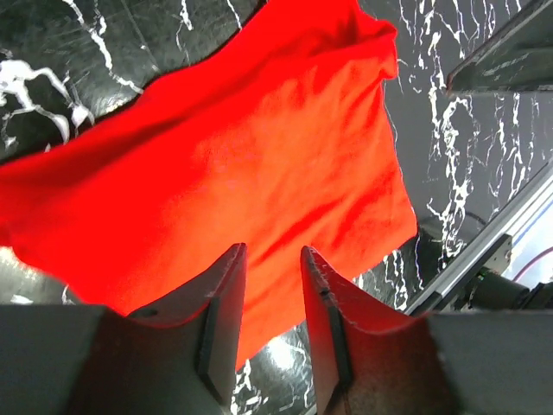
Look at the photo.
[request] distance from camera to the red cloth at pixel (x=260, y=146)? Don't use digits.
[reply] eight inches
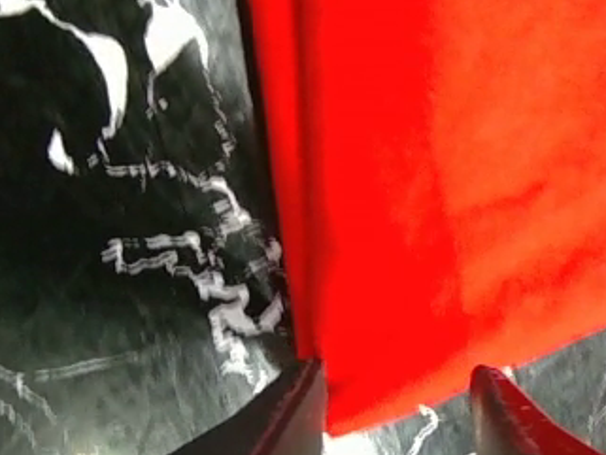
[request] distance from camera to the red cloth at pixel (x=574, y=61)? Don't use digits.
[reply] six inches
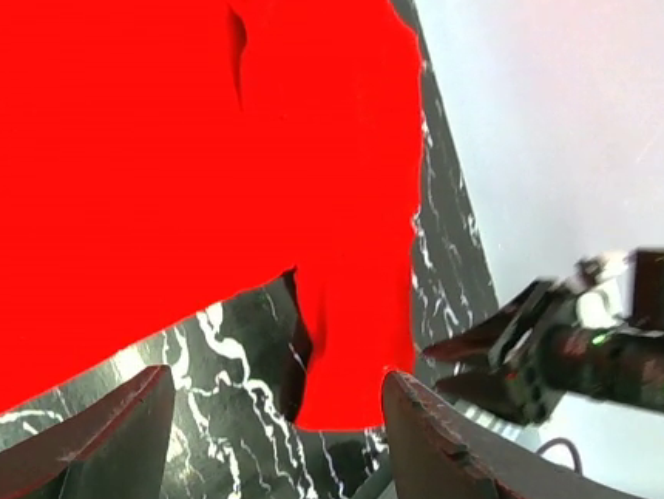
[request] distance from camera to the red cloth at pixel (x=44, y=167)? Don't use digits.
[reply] thirteen inches
